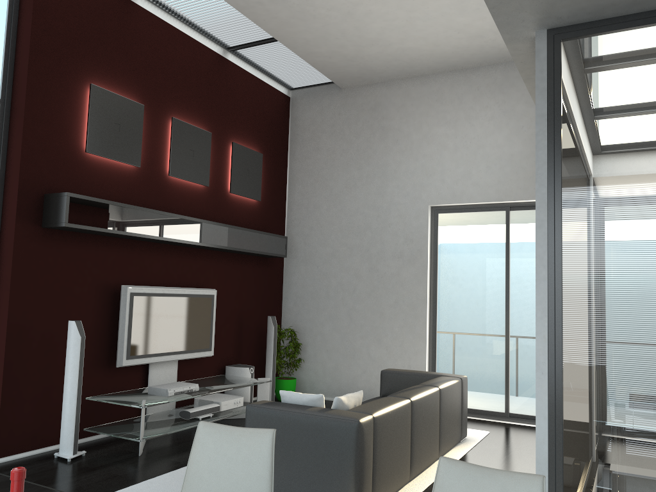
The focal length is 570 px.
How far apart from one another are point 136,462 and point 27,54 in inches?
144

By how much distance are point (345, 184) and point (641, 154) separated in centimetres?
593

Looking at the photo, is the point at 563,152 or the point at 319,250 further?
the point at 319,250

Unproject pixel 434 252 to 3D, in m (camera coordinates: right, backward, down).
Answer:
(1.41, -7.58, 0.08)

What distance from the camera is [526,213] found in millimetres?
7087

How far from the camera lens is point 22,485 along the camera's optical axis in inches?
47.1

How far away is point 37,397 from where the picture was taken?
4998 millimetres

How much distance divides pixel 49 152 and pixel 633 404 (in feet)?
16.2

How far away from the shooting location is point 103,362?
5623 mm

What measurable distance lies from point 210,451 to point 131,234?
3.90 meters

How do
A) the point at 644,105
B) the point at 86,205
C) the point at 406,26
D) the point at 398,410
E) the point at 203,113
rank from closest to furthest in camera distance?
1. the point at 644,105
2. the point at 398,410
3. the point at 86,205
4. the point at 406,26
5. the point at 203,113

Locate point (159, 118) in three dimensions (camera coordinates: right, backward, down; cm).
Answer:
(-188, -635, -143)

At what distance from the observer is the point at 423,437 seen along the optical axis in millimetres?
4726

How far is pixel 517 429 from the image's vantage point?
6511 millimetres

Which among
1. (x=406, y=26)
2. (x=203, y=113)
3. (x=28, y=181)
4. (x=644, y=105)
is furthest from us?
(x=203, y=113)

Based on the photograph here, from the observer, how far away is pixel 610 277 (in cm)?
240

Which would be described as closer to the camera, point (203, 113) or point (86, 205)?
point (86, 205)

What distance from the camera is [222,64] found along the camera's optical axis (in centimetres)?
734

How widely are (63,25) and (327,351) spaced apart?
5.14 metres

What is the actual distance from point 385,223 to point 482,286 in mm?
1552

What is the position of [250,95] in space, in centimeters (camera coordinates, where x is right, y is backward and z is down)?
(-107, -787, -208)

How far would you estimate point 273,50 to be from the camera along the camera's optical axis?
7429 millimetres

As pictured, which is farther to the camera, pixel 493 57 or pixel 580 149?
pixel 493 57
